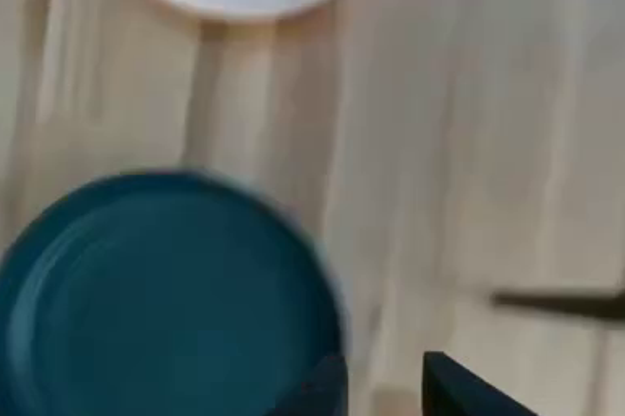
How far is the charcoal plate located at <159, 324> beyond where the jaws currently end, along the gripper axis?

approximately 7.2 in

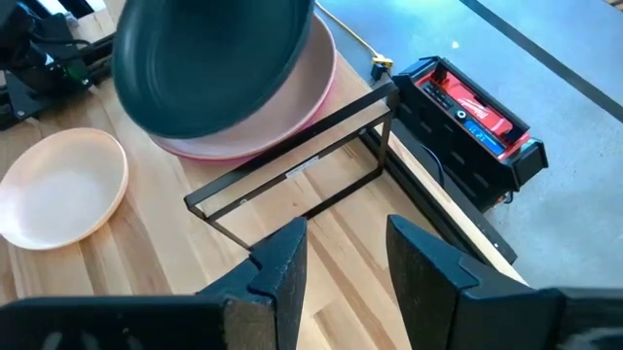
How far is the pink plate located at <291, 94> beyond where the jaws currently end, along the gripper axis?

approximately 7.9 in

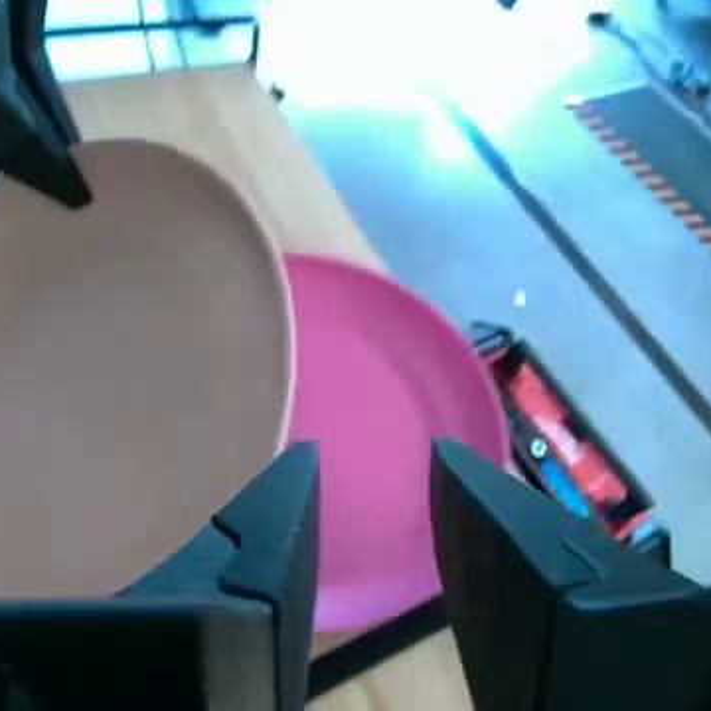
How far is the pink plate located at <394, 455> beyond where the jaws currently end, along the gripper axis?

approximately 7.6 in

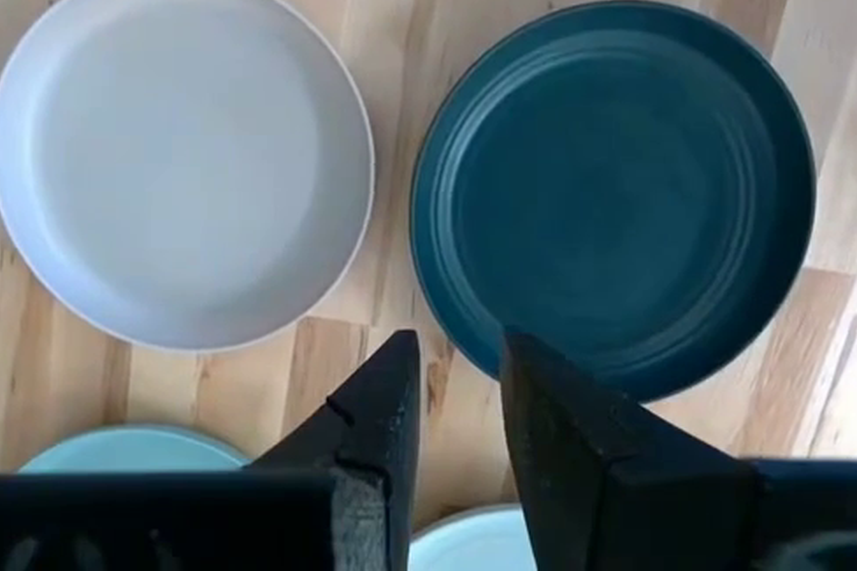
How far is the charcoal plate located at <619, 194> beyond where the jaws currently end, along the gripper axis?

approximately 7.7 in

